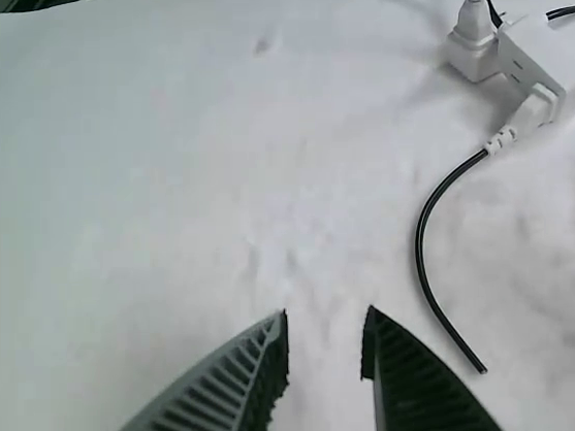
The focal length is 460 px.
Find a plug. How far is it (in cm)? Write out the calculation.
Pixel: (472, 38)
Edge pixels: (448, 36), (494, 32)
Size in the image = √((494 - 448)² + (36 - 32)²) = 46 px
Real size ≈ 2.6 cm
Distance from the camera = focal length · real size / size in the image = 460 · 2.6 / 46 = 26.0 cm
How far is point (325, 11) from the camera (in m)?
0.347
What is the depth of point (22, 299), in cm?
26.3
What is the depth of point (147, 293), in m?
0.244
